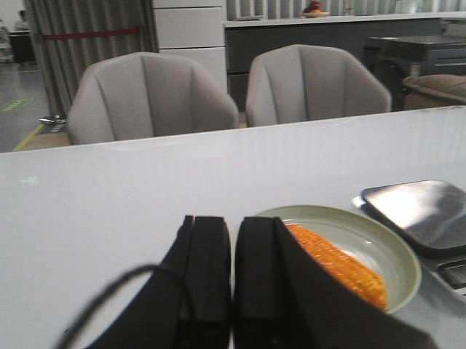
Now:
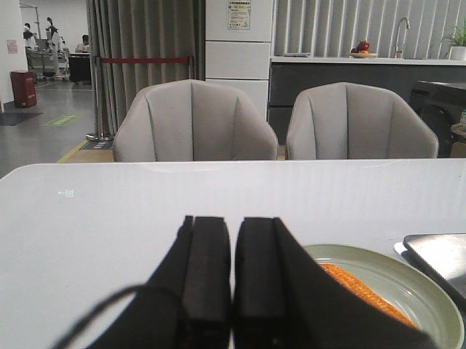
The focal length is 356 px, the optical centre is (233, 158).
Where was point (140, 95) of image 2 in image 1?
[88, 73]
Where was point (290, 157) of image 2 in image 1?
[251, 124]
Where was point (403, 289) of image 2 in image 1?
[362, 239]
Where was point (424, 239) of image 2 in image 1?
[380, 192]
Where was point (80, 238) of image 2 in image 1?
[40, 228]
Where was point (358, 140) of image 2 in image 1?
[315, 101]
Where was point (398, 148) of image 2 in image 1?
[353, 106]
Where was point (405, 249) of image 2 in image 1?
[363, 202]
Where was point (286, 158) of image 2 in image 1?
[247, 125]
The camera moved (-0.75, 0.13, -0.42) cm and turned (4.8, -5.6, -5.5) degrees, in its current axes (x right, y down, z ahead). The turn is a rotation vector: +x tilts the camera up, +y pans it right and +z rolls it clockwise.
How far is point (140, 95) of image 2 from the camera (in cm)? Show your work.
Match in image 1: (88, 73)
Lens distortion: small
With the camera's turn undone = (88, 73) rotated by (-4.8, 5.6, 5.5) degrees = (136, 95)
Disparity in x = 136 - 140 = -4 px, too small to triangulate
Estimated depth ~ 112.0 cm
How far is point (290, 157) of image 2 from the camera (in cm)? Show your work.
Match in image 1: (251, 124)
Lens distortion: small
With the camera's turn undone = (251, 124) rotated by (-4.8, 5.6, 5.5) degrees = (288, 157)
Disparity in x = 288 - 290 = -2 px, too small to triangulate
Estimated depth ~ 111.6 cm
